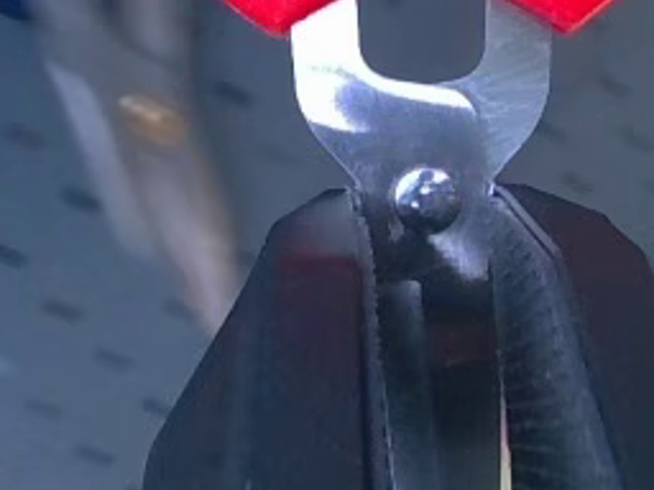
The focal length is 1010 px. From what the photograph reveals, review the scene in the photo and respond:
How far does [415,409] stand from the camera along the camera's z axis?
0.321 feet

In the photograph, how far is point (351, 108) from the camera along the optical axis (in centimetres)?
9.4

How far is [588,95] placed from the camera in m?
0.286

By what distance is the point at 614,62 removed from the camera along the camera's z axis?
0.283 m

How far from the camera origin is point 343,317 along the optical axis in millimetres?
75

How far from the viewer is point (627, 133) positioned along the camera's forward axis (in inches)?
11.75

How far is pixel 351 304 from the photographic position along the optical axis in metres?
0.077

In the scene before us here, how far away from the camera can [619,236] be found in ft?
0.285
